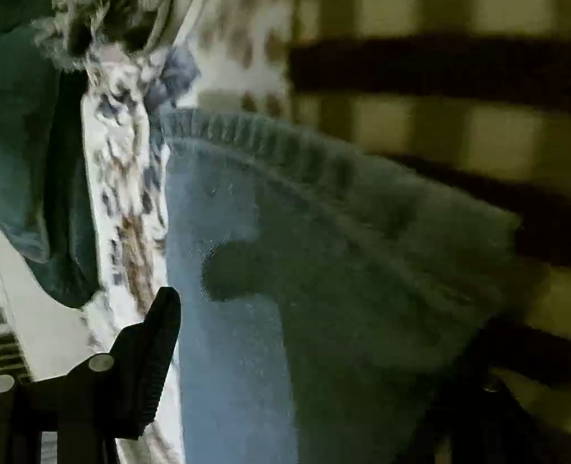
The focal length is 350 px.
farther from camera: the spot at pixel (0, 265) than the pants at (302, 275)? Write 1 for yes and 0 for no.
1
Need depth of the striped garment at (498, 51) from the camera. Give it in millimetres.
~65 mm
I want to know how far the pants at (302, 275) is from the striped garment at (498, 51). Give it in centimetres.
~9.7 cm
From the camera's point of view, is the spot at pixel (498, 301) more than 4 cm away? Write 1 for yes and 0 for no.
1
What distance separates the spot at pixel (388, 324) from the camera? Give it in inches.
~3.9 in
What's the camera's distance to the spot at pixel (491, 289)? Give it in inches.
~3.0 in
